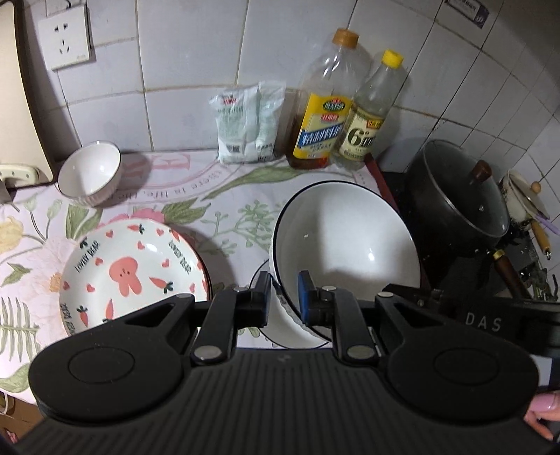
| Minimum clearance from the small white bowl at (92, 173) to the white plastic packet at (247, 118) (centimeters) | 15.6 cm |
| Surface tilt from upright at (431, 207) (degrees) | 2 deg |
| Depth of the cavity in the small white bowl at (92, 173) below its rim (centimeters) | 5.0 cm |
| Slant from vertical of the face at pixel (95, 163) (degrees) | 37 deg |
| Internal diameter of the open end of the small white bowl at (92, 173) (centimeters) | 10.9 cm |
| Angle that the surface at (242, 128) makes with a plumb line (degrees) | 25 deg |
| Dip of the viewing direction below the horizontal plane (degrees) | 57 deg |
